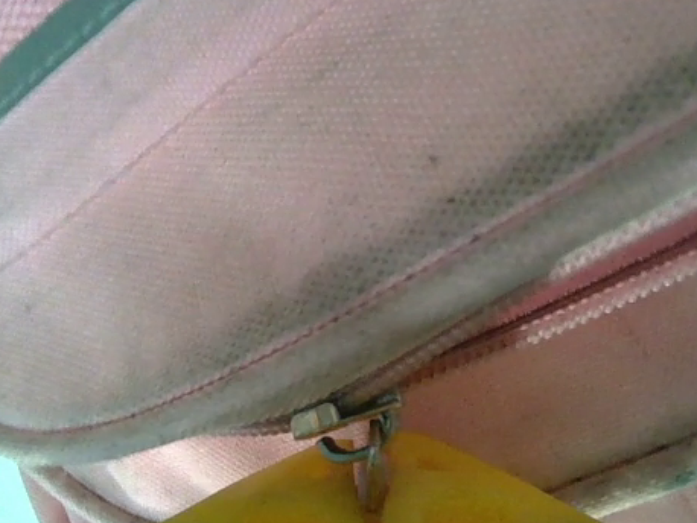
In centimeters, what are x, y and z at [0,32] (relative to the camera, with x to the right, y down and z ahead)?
(-6.0, -3.9, 10.3)

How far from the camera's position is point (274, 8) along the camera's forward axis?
8.7 centimetres

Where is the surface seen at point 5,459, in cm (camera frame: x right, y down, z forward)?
(-13.4, 7.7, 23.6)

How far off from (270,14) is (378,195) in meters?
0.031

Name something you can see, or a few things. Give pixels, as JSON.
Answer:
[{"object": "zipper slider", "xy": [341, 420]}]

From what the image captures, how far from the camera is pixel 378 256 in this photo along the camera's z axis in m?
0.085

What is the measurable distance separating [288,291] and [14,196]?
0.175ft

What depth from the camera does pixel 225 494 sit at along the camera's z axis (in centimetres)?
7.3

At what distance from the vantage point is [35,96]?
0.332ft

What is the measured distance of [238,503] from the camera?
0.233ft

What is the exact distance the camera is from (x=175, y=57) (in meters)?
0.093

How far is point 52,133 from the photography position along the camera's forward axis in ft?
0.331

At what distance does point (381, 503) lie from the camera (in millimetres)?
73
